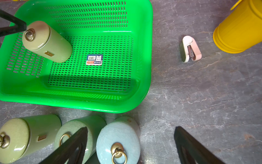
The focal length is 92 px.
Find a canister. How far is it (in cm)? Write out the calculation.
Location: (46, 42)
Endpoints: (38, 54), (56, 31)
Apparent size = sqrt((56 - 38)^2 + (54 - 31)^2) = 29 px
Real size: about 7.8 cm
Distance = focal length * real size / apparent size = 92 * 7.8 / 29 = 24.7 cm
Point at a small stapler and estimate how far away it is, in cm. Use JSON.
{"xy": [190, 48], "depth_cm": 25.1}
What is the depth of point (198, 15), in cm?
29.2
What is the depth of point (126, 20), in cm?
27.4
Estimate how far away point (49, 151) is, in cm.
26.0
